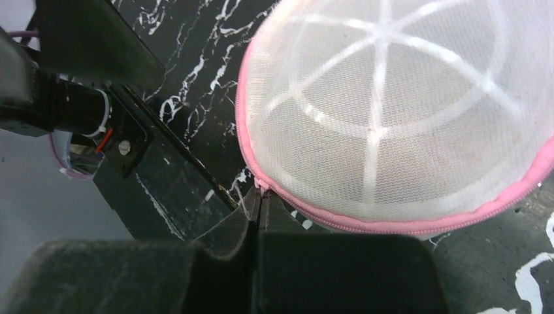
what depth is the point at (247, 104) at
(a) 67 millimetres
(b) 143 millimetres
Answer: b
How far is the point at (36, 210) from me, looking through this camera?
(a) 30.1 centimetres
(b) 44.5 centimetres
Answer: b
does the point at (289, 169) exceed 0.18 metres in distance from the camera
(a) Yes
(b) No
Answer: b
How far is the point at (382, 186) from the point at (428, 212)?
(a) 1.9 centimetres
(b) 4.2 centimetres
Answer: a
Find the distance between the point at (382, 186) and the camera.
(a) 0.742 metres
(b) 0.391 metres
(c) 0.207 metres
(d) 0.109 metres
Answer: d
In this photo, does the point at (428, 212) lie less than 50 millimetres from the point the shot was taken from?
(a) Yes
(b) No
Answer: b
